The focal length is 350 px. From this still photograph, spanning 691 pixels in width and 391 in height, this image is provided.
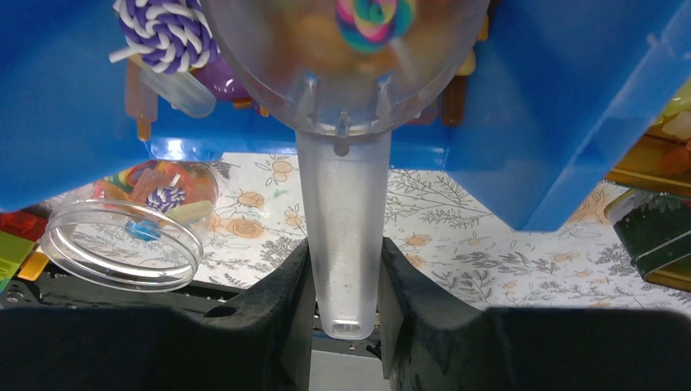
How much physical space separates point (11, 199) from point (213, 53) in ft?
0.242

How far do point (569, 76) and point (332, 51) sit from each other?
0.165 ft

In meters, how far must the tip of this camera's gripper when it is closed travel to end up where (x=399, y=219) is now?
0.133

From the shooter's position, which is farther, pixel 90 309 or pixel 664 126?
pixel 664 126

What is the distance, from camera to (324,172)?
91mm

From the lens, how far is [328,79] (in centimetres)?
7.6

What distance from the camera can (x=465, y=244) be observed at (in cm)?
30.3

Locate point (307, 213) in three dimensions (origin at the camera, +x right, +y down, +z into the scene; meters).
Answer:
(-0.012, 0.004, 0.105)

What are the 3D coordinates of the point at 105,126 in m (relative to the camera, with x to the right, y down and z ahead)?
(-0.086, -0.026, 0.123)

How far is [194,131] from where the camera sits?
14.2 centimetres

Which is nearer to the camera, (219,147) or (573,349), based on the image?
(573,349)

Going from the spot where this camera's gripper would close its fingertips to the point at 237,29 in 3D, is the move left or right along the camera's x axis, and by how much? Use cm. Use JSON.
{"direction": "left", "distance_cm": 2.2}

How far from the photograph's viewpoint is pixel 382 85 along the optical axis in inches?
2.98

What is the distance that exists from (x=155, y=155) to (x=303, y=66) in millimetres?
99

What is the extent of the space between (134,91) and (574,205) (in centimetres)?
14.8

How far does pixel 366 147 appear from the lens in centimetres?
8.5

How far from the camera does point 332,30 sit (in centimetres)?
7.1

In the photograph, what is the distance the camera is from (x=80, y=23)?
10.7cm

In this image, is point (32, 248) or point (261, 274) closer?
point (32, 248)

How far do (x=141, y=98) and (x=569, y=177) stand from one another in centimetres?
14.4

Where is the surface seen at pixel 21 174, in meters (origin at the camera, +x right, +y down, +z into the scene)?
(-0.089, -0.007, 0.095)

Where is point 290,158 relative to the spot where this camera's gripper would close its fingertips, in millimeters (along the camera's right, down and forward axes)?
(-37, -45, 79)

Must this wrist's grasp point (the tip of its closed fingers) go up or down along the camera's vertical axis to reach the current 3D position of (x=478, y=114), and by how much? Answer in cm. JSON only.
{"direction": "up", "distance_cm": 4.7}

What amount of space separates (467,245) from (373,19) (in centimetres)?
26.5

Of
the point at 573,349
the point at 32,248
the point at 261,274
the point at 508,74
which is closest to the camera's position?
the point at 573,349

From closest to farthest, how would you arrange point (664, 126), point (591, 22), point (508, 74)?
point (591, 22) < point (508, 74) < point (664, 126)

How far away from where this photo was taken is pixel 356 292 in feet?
0.400
